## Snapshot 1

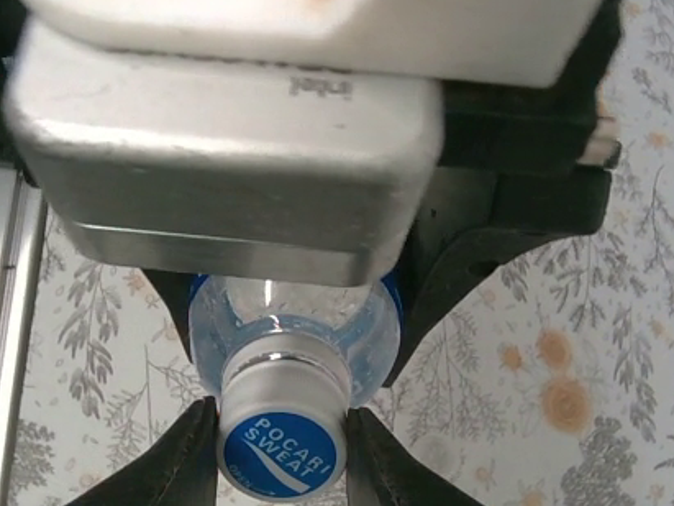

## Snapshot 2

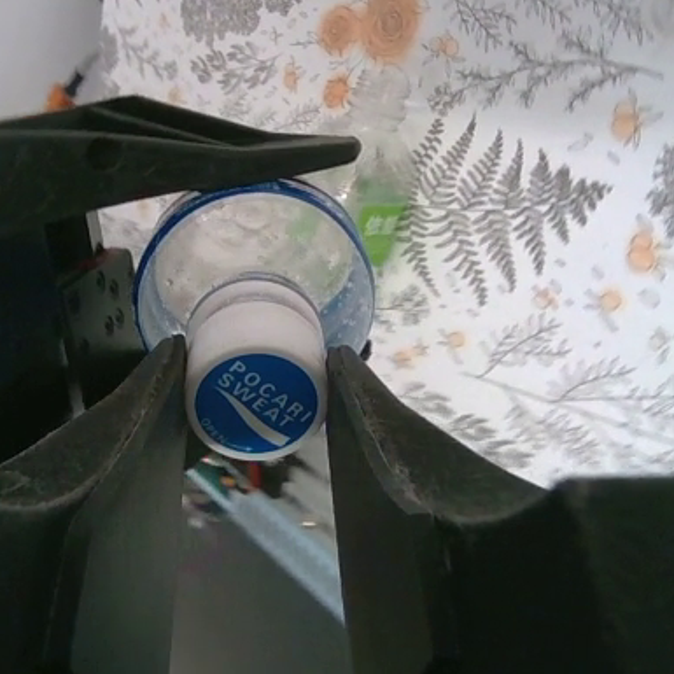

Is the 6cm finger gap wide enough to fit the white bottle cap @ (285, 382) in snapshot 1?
yep
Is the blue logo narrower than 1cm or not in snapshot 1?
nope
